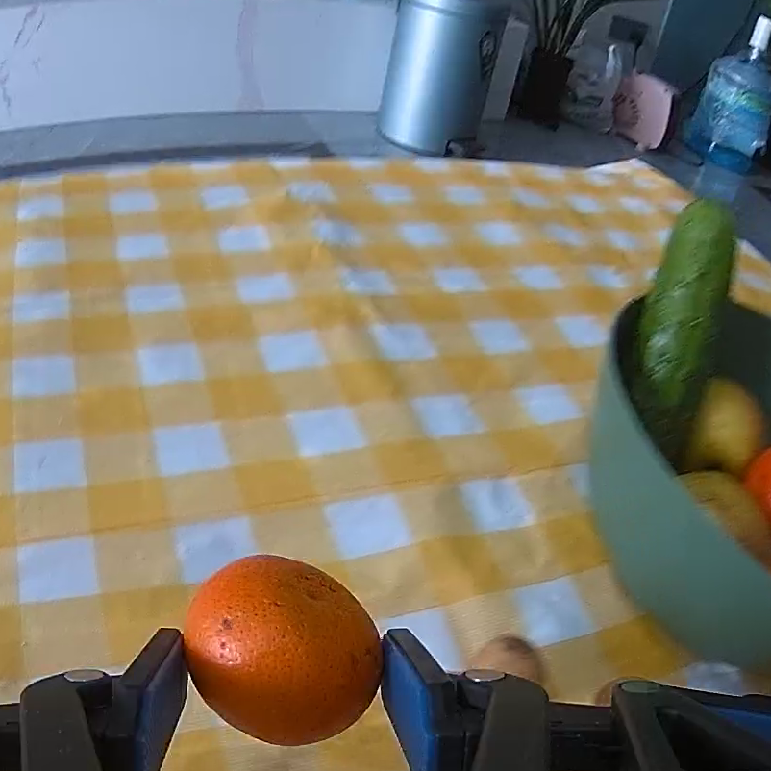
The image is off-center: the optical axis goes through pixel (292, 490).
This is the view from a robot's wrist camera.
- Provide the 3D position vector of the cucumber in the camera's frame, axes x right, y down, z forward, in meters.
= (0.166, -0.068, 0.270)
